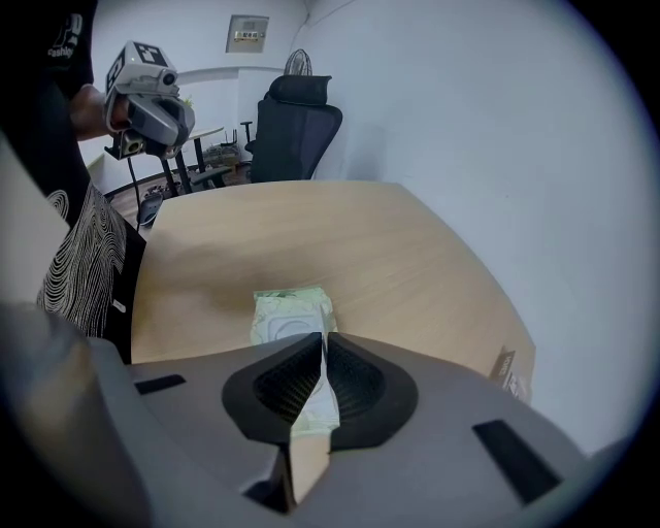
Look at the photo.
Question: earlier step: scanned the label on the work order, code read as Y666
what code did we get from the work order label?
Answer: the code read from the work order label was Y666.

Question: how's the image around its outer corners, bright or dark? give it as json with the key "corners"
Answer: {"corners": "dark"}

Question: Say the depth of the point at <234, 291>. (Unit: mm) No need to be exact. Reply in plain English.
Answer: The depth is 236 mm.

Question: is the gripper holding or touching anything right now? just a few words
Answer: doesn't look like it's gripping anything

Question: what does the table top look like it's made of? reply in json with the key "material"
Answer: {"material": "light wood or wood laminate"}

